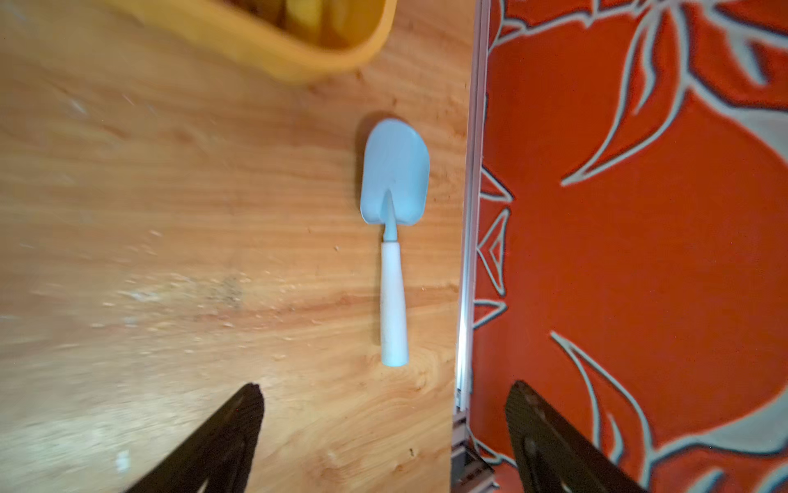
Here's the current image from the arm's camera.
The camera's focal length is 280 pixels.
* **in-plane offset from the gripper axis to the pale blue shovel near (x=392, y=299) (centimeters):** right by 0.5; down by 6.6
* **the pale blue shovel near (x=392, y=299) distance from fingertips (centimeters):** 15.2
